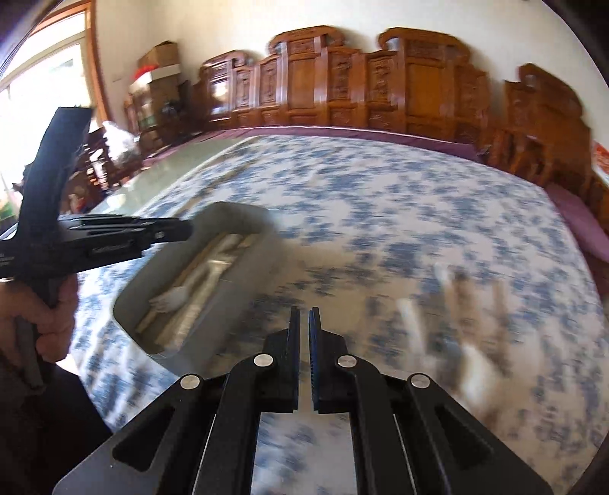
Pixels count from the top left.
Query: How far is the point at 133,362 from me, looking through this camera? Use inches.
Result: 7.6
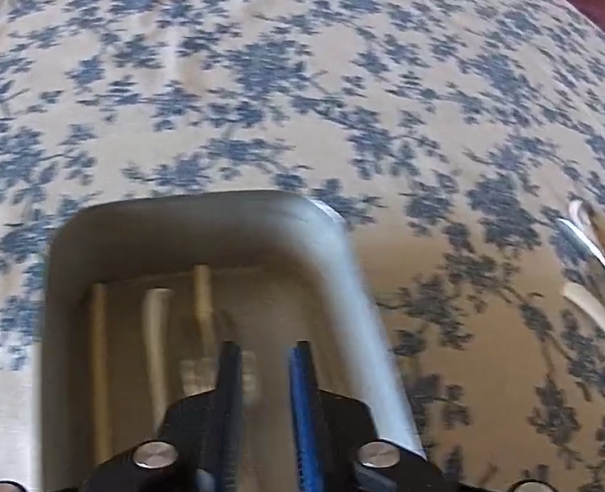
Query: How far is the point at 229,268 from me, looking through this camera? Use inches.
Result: 9.7
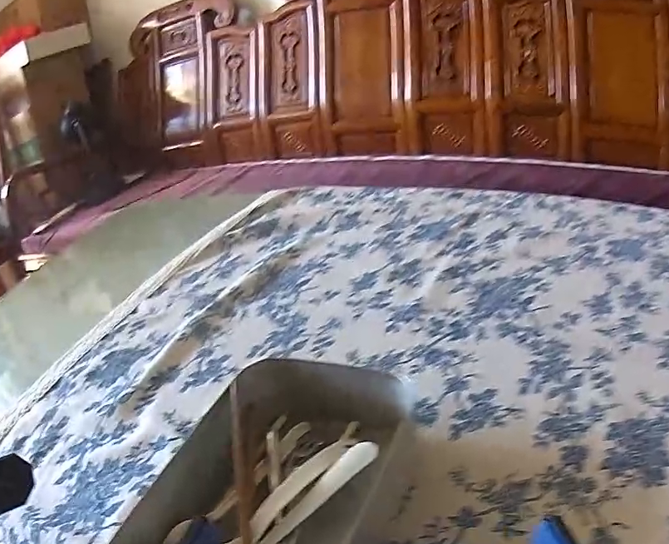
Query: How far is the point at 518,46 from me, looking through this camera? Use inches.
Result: 47.2
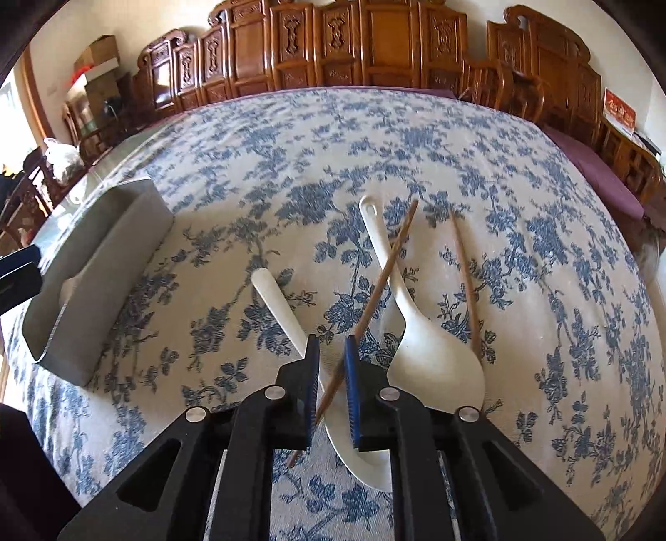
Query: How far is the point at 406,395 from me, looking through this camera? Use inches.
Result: 3.0
